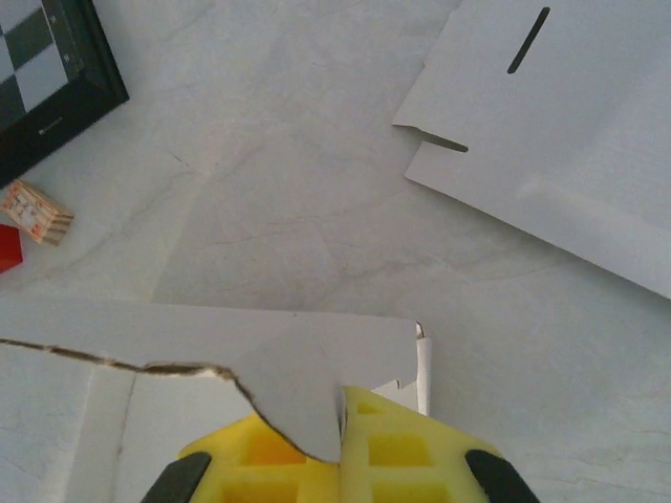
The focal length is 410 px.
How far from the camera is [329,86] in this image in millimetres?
274

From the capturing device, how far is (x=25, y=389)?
0.30m

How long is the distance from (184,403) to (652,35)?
322 mm

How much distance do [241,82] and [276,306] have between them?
0.538 ft

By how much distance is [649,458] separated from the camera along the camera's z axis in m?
0.19

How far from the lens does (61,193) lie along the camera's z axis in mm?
329

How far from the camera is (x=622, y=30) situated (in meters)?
0.20

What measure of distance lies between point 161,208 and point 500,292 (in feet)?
0.76

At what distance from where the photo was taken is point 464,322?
0.737 ft

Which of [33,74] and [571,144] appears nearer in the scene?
[571,144]

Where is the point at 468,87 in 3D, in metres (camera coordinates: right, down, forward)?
(0.075, -0.090, 0.224)

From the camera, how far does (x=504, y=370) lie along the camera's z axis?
0.21 metres

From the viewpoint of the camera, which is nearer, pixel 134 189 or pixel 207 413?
pixel 207 413

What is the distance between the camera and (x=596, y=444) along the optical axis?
198 mm

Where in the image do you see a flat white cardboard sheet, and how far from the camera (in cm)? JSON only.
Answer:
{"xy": [556, 137], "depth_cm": 20.5}

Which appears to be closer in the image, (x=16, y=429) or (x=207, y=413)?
(x=207, y=413)

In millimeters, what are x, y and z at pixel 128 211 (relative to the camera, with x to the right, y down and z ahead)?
(-151, -31, 305)
